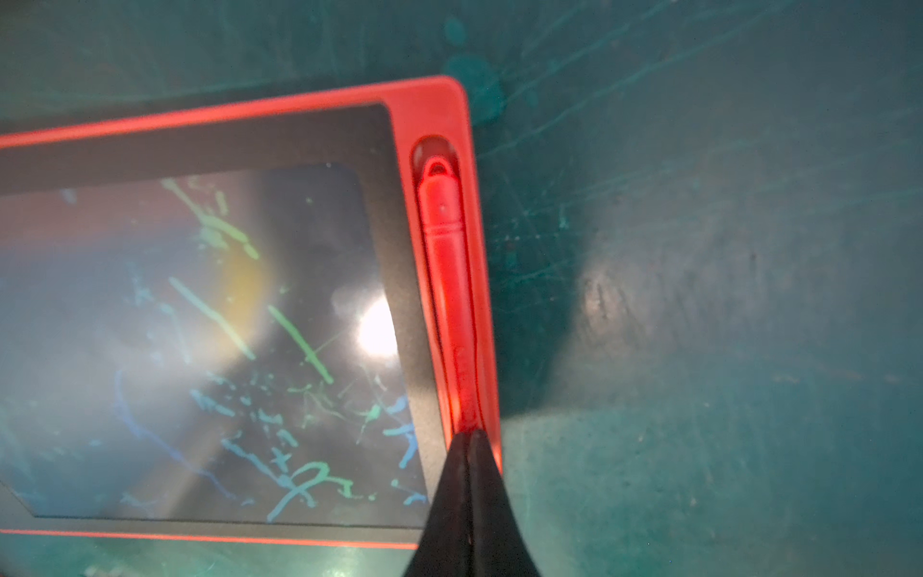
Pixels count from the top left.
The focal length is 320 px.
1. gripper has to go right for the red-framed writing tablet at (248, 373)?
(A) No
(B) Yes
A
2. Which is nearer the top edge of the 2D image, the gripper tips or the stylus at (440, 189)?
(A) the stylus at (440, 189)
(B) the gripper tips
A
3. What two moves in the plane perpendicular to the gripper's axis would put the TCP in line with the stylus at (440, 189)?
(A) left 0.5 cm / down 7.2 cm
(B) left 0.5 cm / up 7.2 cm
B
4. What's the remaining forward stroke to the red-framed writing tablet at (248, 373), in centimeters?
0.9 cm
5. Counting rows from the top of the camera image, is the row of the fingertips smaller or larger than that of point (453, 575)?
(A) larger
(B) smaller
B
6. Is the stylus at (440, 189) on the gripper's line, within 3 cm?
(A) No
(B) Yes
A
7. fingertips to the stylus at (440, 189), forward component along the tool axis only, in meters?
0.006 m
